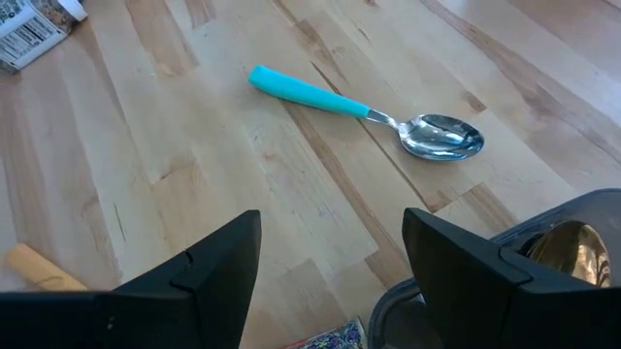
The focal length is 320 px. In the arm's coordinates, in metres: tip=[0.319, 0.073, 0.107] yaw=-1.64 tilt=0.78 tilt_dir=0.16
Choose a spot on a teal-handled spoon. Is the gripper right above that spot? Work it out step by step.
Teal-handled spoon: pixel (364, 110)
Where the gripper would land: (363, 264)
Error right in the picture ≈ 0.009 m
Error up in the picture ≈ 0.114 m
Picture right, in the arm's axes = (cos(yaw), sin(yaw)) = (cos(-1.64), sin(-1.64)) = (-0.069, -0.998)
Picture up, in the arm's axes = (-sin(yaw), cos(yaw)) = (0.998, -0.069)
Move = error right × picture right + error up × picture up = 0.009 × (-0.069, -0.998) + 0.114 × (0.998, -0.069) = (0.113, -0.017) m
Goal = tip + move = (0.319, 0.073) + (0.113, -0.017) = (0.432, 0.056) m
Length of the move = √(0.113² + (-0.017)²) = 0.114 m
Lined up (within 0.02 m)? 0.114 ≥ 0.02, so no
